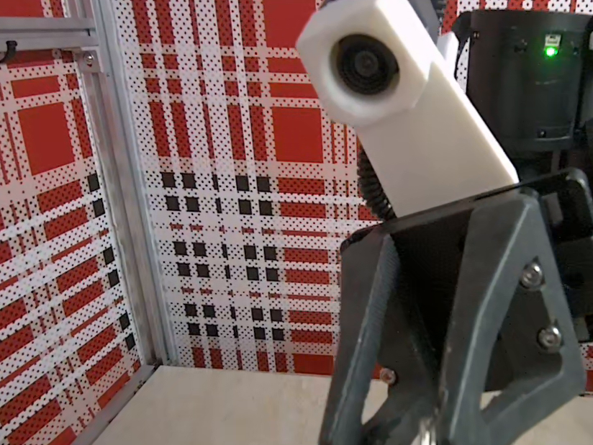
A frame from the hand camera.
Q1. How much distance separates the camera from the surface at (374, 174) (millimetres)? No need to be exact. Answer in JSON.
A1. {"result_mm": 187}

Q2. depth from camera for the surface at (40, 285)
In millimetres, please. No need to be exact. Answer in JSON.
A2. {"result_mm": 685}

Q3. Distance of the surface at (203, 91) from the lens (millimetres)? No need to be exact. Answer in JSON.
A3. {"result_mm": 713}

